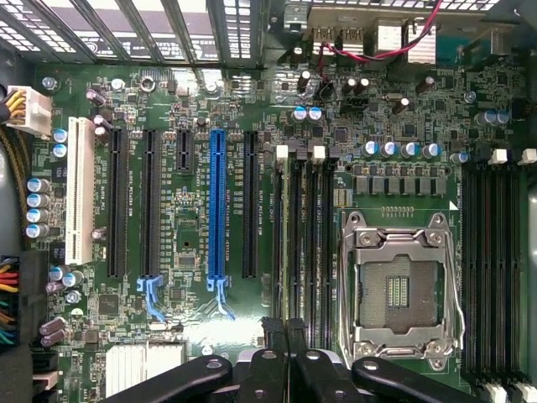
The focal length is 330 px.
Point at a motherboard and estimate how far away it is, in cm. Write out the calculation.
Location: (286, 192)
Endpoints: (30, 234), (523, 229)
Size in the image = sqrt((523 - 30)**2 + (234 - 229)**2) = 493 px
True size ~ 31.4 cm
Depth = focal length * true size / size in the image = 330 * 31.4 / 493 = 21.0 cm
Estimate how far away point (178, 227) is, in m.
0.209
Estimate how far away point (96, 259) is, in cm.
20.5
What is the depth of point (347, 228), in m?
0.213
